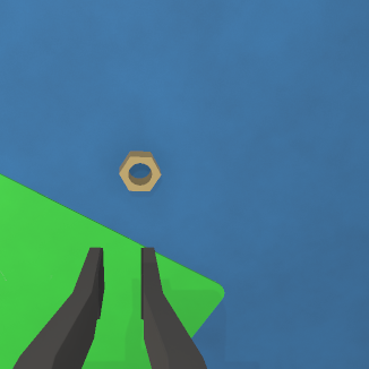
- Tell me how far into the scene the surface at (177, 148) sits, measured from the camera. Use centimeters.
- 27.4 cm
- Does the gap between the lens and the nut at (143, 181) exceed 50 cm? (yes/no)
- no
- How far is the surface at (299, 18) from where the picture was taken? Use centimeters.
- 25.2 cm
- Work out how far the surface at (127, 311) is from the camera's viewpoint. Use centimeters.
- 32.1 cm
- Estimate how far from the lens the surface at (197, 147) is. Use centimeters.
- 27.6 cm
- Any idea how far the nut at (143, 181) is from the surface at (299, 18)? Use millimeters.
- 150 mm
